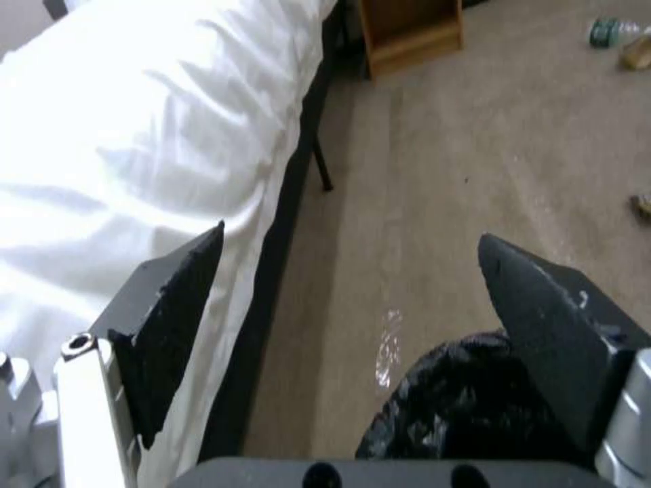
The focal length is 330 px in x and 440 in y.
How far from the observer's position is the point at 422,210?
88.7 centimetres

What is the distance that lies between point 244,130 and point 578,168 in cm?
80.2

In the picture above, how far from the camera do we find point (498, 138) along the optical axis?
3.131 feet

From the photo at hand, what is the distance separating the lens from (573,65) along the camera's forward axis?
1.045 meters

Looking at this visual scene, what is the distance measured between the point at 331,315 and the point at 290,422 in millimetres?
206

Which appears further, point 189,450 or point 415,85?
point 415,85

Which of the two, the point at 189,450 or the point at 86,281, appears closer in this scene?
the point at 86,281

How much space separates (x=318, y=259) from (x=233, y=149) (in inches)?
20.89

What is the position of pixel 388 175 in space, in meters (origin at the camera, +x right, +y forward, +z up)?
(0.203, 1.028, 0.157)

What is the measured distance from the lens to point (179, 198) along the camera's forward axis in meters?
0.315

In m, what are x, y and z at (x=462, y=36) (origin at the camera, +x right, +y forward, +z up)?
(0.576, 1.365, 0.640)

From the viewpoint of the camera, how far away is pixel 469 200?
2.784ft

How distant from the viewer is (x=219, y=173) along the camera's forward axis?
37.5 cm

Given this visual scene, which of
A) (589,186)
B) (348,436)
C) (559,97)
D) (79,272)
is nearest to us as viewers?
(79,272)

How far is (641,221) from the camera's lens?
654mm

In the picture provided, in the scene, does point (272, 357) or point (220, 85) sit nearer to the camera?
point (220, 85)

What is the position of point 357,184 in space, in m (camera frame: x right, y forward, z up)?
(0.106, 1.055, 0.138)

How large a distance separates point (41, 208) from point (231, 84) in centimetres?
25.1

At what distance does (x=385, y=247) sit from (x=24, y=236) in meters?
0.731

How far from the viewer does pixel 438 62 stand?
54.02 inches

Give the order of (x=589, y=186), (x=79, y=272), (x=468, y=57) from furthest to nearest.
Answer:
(x=468, y=57)
(x=589, y=186)
(x=79, y=272)

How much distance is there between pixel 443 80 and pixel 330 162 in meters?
0.511

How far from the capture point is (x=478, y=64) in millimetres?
1253
